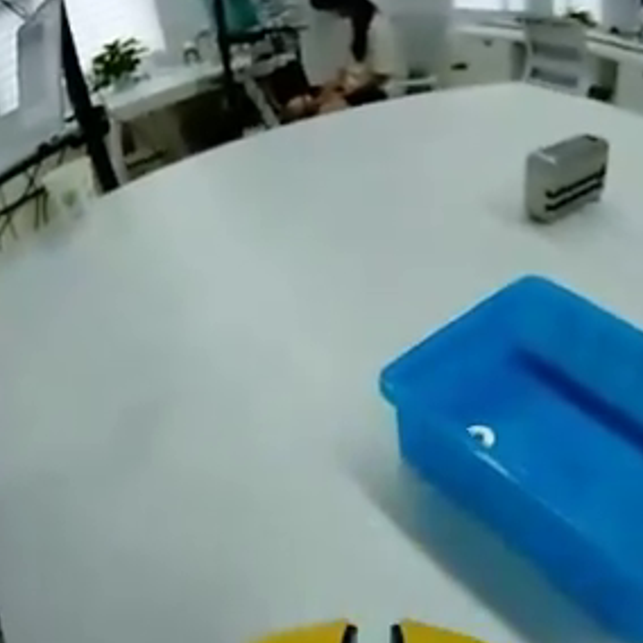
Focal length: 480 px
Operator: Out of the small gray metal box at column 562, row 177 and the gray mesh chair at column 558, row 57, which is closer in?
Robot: the small gray metal box
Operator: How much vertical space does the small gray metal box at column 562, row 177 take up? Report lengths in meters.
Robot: 0.069m
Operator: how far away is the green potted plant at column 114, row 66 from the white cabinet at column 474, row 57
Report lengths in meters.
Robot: 2.287m
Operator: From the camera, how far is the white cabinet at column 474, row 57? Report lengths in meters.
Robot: 2.570m
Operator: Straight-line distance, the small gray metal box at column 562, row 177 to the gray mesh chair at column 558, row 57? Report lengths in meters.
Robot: 2.649m
